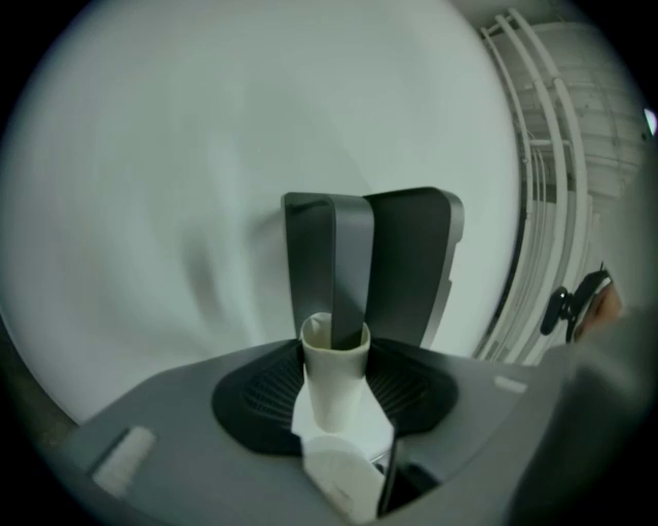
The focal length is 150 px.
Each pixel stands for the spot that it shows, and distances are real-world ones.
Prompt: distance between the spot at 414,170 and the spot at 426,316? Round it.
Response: 16 cm

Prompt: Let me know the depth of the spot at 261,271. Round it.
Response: 12 cm

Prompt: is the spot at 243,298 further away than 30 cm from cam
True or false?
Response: false

